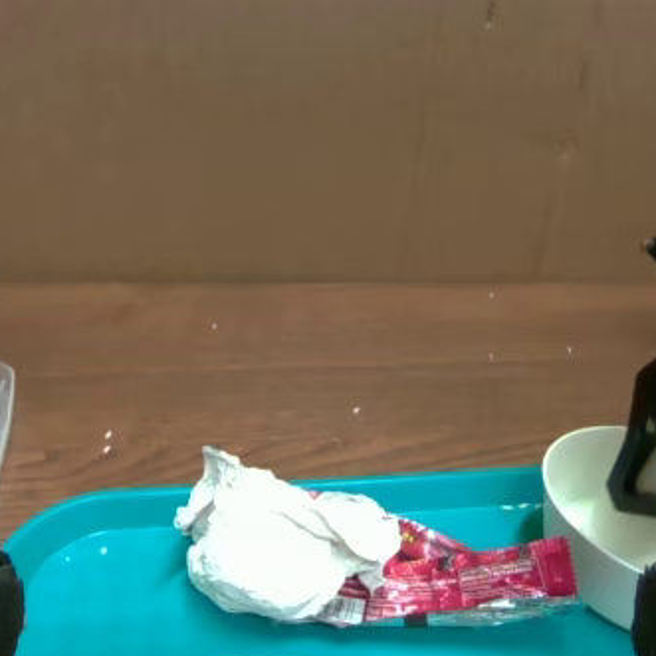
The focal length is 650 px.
Distance between end-effector fingertips and the red-and-white wrapper at pixel (454, 585)? (Unit: cm) Roughly is fine. Return JSON. -> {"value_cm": 20}
